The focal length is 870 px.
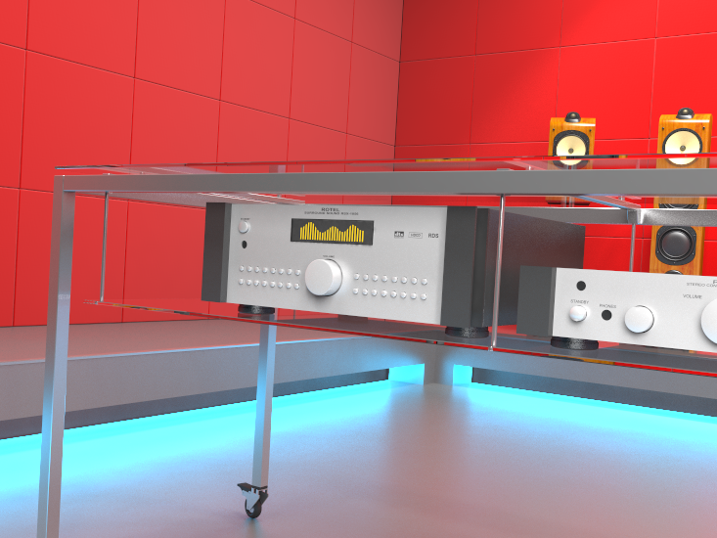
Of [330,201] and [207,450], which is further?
[330,201]

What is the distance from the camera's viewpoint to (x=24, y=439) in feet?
8.09

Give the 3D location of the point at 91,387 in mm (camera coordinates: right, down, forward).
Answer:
(-758, 338, 2460)

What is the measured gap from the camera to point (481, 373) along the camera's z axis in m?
4.18

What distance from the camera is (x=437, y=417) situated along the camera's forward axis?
320cm

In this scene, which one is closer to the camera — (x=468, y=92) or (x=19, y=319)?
(x=19, y=319)

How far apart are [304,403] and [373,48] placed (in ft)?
7.91

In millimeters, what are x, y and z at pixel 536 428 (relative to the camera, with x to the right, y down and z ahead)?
(633, 569, 3079)

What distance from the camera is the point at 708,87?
4.19 meters

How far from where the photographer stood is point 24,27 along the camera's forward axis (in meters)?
3.12

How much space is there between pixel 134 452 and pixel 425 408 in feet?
4.34

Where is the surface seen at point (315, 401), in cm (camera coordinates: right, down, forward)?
(-17, 52, 339)

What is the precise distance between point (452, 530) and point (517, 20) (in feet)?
11.7

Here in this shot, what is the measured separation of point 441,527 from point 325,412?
1340mm

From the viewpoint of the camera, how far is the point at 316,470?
2295 millimetres

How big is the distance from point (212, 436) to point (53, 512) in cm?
125

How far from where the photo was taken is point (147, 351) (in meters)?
2.62

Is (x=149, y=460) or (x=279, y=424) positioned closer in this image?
(x=149, y=460)

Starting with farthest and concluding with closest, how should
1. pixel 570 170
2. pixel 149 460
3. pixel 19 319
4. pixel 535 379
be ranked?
1. pixel 535 379
2. pixel 19 319
3. pixel 149 460
4. pixel 570 170

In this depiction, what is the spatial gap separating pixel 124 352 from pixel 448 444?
103 cm

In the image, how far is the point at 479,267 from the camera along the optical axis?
1035 mm

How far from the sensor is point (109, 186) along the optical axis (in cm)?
132

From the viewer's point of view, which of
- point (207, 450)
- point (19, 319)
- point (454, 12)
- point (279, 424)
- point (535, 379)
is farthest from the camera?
point (454, 12)
